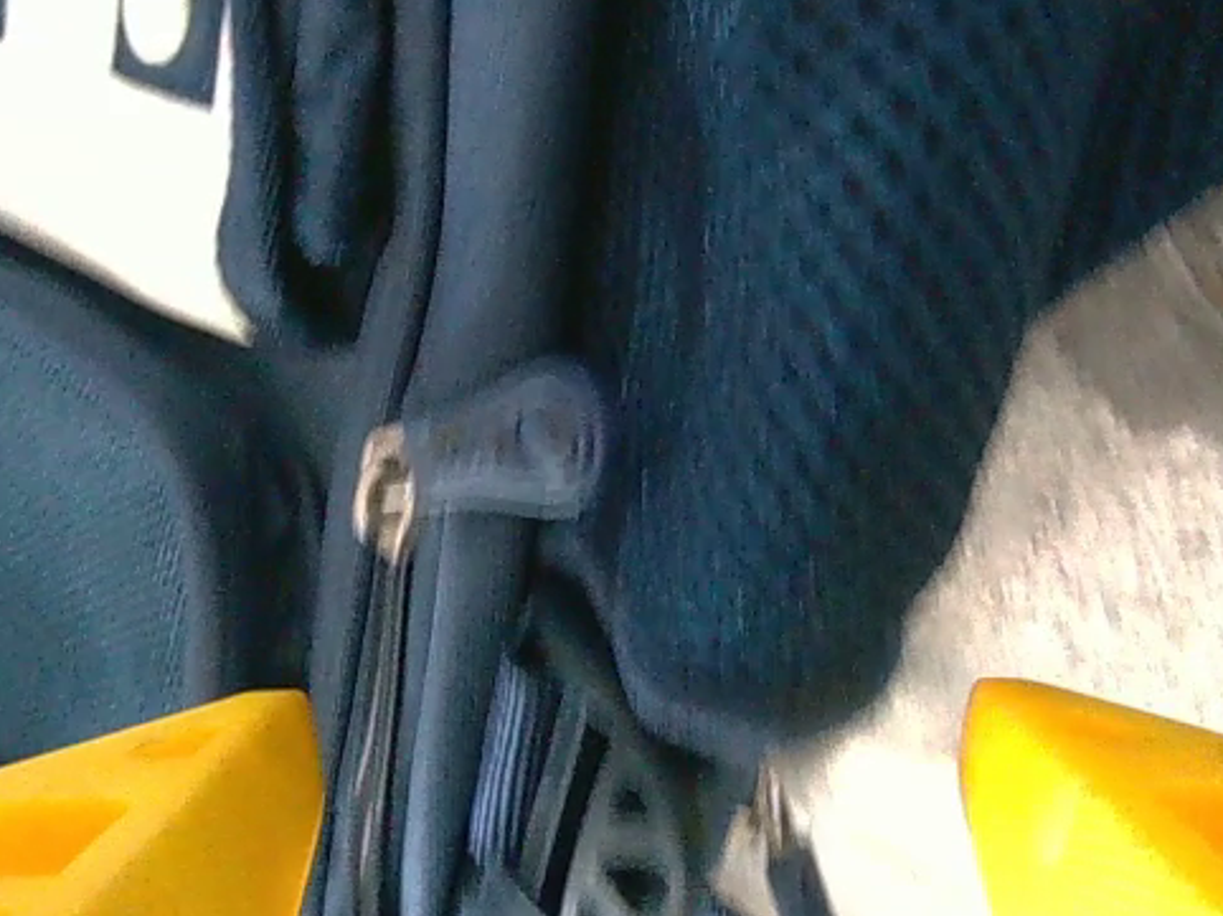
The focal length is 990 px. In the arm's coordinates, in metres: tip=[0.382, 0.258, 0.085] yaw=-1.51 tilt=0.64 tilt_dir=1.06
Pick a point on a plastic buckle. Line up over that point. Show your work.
Plastic buckle: at (605, 866)
Where the gripper would land: (644, 731)
Error right in the picture ≈ -0.005 m
Error up in the picture ≈ -0.015 m
Picture right, in the arm's axes = (cos(yaw), sin(yaw)) = (cos(-1.51), sin(-1.51)) = (0.061, -0.998)
Picture up, in the arm's axes = (-sin(yaw), cos(yaw)) = (0.998, 0.061)
Move = error right · picture right + error up · picture up = -0.005 · (0.061, -0.998) + (-0.015) · (0.998, 0.061) = (-0.015, 0.004) m
Goal = tip + move = (0.382, 0.258) + (-0.015, 0.004) = (0.367, 0.262) m
Distance to move = √((-0.015)² + 0.004²) = 0.016 m
Lined up before the move (within 0.02 m)? 0.016 < 0.02, so yes
